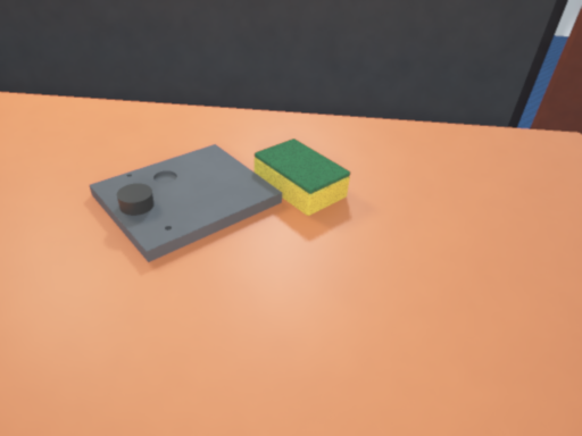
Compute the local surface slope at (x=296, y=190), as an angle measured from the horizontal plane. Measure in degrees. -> 88
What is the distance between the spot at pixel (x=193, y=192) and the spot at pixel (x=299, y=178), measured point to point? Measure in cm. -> 12.1
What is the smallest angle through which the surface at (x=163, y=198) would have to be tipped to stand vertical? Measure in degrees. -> 90
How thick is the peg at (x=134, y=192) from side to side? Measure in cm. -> 3.6
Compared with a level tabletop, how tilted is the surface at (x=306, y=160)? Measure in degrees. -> 0
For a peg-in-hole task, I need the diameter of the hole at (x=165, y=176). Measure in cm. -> 2.7
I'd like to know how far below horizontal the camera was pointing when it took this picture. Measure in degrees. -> 38
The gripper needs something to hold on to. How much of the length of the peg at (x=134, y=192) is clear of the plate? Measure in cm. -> 1.7
